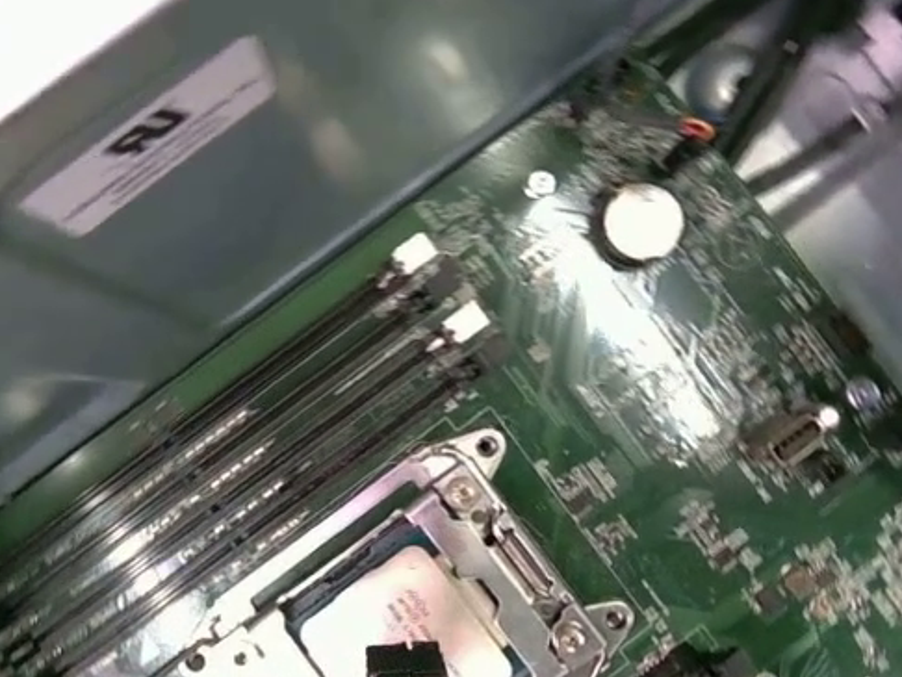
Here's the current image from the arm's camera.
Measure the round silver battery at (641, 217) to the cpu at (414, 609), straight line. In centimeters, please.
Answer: 11.4 centimeters
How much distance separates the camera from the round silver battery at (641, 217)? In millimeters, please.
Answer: 187 millimeters
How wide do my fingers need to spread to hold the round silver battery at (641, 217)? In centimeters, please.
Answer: 2.1 centimeters
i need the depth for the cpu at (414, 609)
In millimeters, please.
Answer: 183 millimeters
